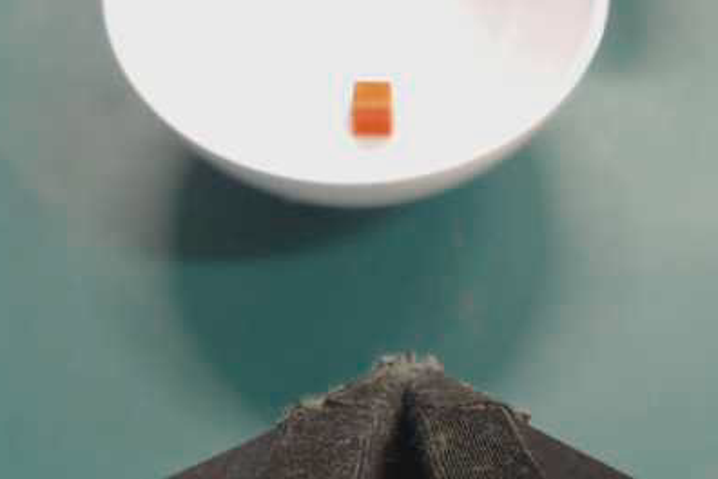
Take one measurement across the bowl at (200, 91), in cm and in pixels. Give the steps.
Real size ≈ 13.1 cm
Edge pixels: (120, 67), (588, 67)
Size in the image = 588 - 120 = 468 px
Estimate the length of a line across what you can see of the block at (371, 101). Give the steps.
Real size ≈ 1.9 cm
Edge pixels: (371, 80), (371, 138)
Size in the image = 138 - 80 = 58 px
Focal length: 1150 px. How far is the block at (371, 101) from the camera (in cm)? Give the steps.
Distance = focal length · real size / size in the image = 1150 · 1.9 / 58 = 37.7 cm
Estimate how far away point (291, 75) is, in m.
0.40
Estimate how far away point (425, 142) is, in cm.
39.0
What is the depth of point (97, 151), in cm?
39.9
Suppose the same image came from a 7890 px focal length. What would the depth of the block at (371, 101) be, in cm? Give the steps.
Distance = focal length · real size / size in the image = 7890 · 1.9 / 58 = 258.5 cm
